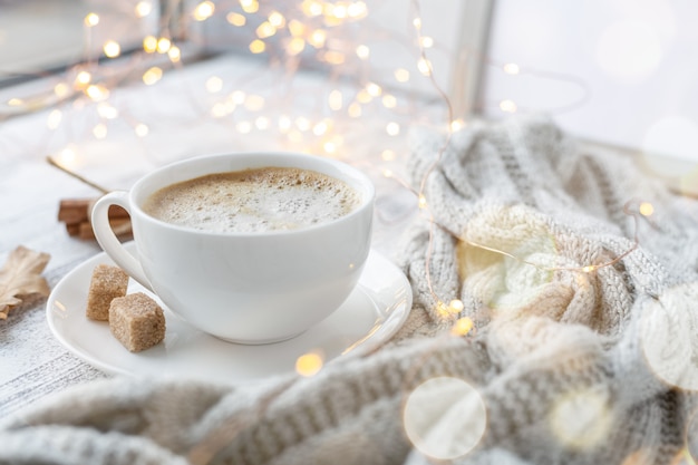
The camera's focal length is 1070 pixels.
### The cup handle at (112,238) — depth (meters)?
about 0.445 m

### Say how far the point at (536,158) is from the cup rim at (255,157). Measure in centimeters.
about 18.7 cm

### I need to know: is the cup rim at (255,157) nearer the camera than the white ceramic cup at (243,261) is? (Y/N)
N

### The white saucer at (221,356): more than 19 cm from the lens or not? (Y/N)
Y

